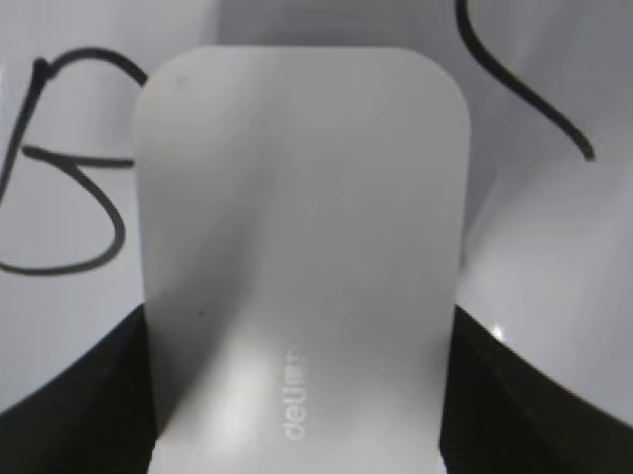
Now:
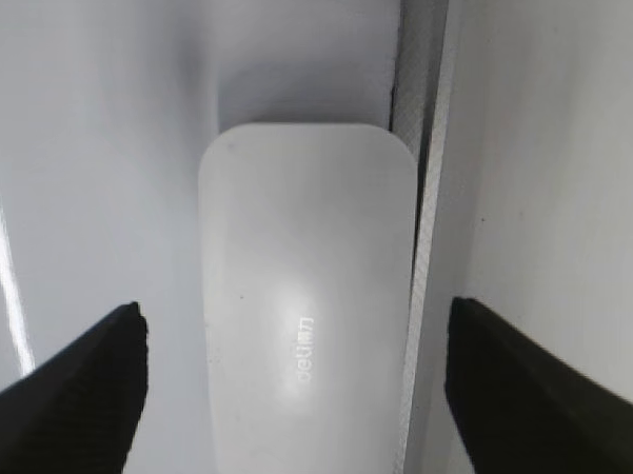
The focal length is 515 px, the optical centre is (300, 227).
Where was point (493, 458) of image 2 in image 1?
on the gripper
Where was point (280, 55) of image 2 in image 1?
out of view
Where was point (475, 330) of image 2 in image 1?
on the gripper
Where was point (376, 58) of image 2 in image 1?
out of view
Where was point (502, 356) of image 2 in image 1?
on the gripper
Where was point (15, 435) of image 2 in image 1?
on the gripper
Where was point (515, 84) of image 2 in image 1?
out of view
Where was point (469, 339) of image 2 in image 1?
on the gripper
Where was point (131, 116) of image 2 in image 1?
out of view
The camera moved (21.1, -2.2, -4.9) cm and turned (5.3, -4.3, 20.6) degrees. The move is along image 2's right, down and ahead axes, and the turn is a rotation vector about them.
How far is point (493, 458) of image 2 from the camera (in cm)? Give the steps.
In image 1: it moves with the camera, so can't triangulate
Depth ≈ 9.7 cm
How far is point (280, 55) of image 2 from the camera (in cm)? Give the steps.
In image 1: out of view, so can't triangulate
Depth ≈ 16.3 cm
